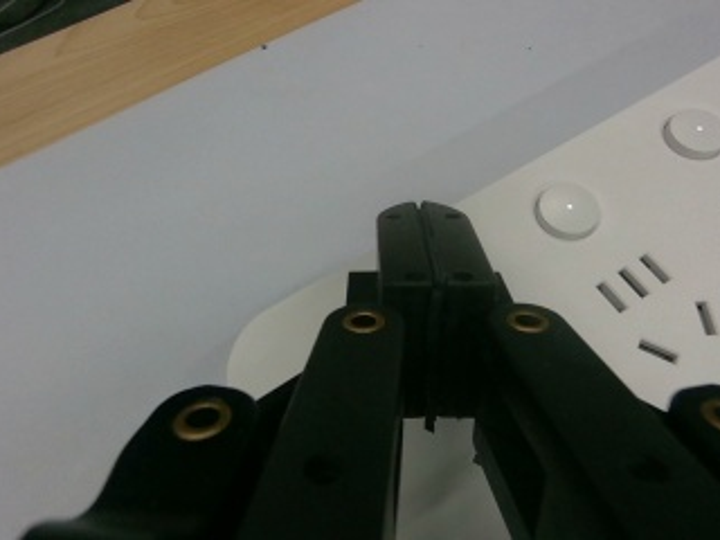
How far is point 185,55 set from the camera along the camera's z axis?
234mm

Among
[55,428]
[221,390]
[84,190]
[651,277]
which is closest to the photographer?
[221,390]

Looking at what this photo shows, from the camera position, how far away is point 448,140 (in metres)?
0.17

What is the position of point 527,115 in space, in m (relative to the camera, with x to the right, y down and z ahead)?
(0.060, -0.055, 0.169)

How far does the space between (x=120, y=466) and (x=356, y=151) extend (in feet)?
0.44

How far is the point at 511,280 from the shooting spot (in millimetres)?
108

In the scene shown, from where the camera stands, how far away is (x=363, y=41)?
19.6cm

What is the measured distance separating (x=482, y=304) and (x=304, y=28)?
0.17m

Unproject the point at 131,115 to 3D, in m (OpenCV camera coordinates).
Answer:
(-0.087, -0.059, 0.190)

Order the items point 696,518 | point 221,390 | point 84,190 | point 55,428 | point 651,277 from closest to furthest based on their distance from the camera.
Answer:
point 696,518 → point 221,390 → point 651,277 → point 55,428 → point 84,190

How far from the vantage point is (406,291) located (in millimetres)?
80

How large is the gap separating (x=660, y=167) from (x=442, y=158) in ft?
0.22

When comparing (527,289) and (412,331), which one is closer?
(412,331)

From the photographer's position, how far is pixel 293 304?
11.1 cm

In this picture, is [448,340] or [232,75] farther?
[232,75]

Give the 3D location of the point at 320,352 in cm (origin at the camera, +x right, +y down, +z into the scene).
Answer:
(-0.5, 1.2, 7.0)

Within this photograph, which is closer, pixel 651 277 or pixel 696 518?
pixel 696 518

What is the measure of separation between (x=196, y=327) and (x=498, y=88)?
133mm

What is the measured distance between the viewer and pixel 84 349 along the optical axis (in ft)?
0.48

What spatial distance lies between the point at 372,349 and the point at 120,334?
0.11 m

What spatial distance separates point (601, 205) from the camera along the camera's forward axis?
0.11 meters

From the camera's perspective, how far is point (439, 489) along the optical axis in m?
0.08

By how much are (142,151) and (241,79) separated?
0.05 m
